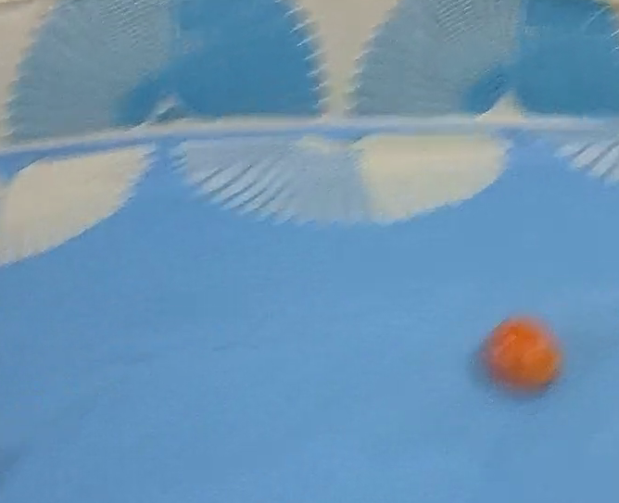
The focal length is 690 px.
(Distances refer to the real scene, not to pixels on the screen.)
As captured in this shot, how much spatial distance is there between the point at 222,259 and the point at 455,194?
176 mm

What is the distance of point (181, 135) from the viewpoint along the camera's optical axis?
1.930ft

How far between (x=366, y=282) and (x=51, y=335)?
0.640 feet

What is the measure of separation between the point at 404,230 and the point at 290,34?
0.703 feet

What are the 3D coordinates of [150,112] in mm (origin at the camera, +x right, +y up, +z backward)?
(-137, 122, -581)

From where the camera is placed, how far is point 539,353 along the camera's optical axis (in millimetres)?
330

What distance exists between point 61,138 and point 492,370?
0.42 meters

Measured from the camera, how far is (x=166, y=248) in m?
0.47

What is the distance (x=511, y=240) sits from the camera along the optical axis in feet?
1.48

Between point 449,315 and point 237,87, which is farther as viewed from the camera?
point 237,87

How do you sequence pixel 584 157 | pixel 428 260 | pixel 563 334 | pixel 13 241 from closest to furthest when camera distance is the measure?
1. pixel 563 334
2. pixel 428 260
3. pixel 13 241
4. pixel 584 157

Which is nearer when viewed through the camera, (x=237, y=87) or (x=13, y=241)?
(x=13, y=241)

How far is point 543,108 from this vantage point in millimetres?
607

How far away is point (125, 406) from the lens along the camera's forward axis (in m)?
0.34

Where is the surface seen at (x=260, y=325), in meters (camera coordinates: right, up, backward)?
(-0.028, -0.042, -0.392)

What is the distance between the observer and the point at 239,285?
1.393 feet

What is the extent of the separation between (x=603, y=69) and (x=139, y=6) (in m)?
0.41

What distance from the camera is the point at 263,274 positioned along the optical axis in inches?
17.04

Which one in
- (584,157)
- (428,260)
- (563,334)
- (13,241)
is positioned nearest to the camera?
(563,334)

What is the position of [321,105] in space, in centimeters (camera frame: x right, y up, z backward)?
(0.9, 12.8, -59.3)

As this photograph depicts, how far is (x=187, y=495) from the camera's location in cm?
29.3

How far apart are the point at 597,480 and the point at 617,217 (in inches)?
9.81

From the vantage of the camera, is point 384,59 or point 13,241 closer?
point 13,241
